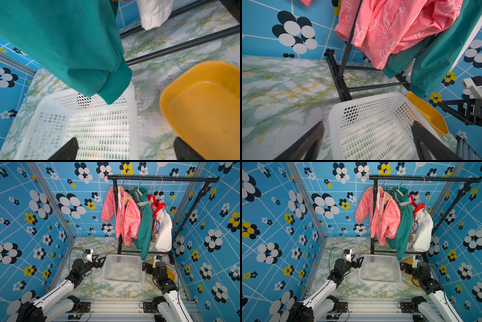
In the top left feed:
**Question:** What lateral offset separates the yellow tub at (206, 107) from the gripper's fingertips?
**Answer:** Something like 185 mm to the right.

**Question:** How far does the hand have to reach forward to get level with the yellow tub at (206, 107)?
**Answer:** 124 mm in the pointing direction.

